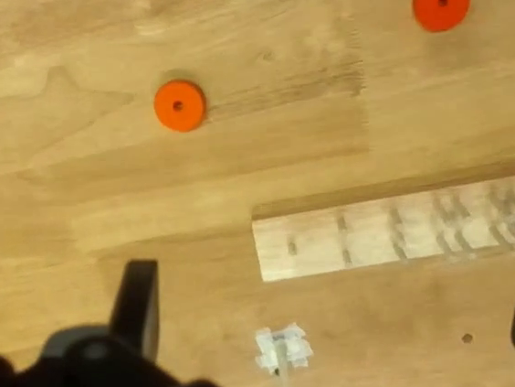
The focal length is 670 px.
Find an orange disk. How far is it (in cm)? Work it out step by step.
Pixel: (441, 0)
Edges: (413, 2), (469, 2)
Apparent size = 469 - 413 = 56 px
True size ≈ 3.8 cm
Depth = focal length · true size / apparent size = 670 · 3.8 / 56 = 45.5 cm
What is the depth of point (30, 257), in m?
0.55
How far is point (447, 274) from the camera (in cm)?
54.0
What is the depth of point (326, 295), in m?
0.55
